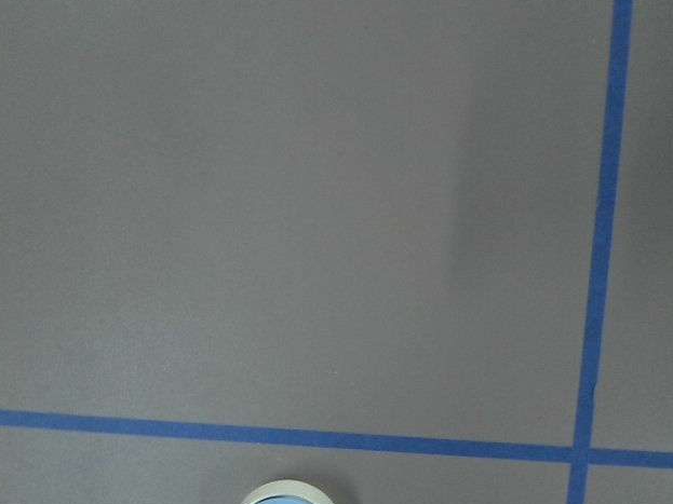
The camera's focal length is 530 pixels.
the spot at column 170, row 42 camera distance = 0.278 meters.
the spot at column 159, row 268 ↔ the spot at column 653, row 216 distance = 0.261 meters.
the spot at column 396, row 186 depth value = 0.273 meters.
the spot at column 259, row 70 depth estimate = 0.275 meters.
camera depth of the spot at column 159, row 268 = 0.289 meters.
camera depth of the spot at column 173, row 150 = 0.282 meters.
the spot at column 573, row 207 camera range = 0.266 meters.
